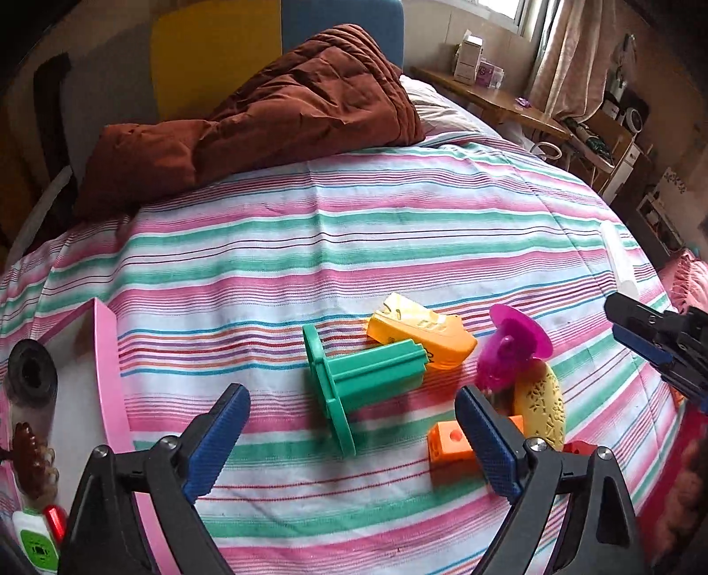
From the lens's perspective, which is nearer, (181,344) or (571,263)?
(181,344)

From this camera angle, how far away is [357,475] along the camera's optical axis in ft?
0.441

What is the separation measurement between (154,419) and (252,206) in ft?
0.674

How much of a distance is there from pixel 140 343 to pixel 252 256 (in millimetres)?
113

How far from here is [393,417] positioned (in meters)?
0.155

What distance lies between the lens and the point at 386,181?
278 mm

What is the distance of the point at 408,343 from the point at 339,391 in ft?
0.157

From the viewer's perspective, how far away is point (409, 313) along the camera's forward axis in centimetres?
16.9

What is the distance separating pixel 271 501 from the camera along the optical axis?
0.119 m

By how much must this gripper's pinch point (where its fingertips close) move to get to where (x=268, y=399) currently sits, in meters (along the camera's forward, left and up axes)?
(0.020, 0.049, -0.019)

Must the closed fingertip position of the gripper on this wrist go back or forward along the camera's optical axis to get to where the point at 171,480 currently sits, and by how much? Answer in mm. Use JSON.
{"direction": "back", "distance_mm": 80}

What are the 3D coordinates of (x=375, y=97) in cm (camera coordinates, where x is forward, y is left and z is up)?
(28.7, -3.3, 29.0)

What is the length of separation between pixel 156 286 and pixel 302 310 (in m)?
0.128

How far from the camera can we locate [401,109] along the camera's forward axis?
0.306 meters

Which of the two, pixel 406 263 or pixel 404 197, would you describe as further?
pixel 404 197

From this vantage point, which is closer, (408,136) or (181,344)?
(181,344)

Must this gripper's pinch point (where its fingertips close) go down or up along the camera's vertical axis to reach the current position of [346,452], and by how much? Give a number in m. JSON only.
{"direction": "down", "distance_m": 0.038}

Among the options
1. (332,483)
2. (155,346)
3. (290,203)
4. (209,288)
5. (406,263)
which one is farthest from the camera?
(290,203)

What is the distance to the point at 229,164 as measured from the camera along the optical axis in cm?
24.4

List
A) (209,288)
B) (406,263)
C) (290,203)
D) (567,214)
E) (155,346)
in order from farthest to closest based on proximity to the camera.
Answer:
1. (567,214)
2. (290,203)
3. (406,263)
4. (209,288)
5. (155,346)

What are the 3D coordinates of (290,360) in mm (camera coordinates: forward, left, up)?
(168, 39, -33)

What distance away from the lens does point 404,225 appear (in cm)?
24.3

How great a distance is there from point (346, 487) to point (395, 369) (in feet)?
0.244

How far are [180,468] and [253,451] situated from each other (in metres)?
0.082

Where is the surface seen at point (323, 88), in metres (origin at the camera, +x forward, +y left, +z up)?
(0.282, 0.039, 0.305)

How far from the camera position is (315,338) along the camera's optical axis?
14.5 cm

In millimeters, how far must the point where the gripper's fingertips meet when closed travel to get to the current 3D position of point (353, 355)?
14
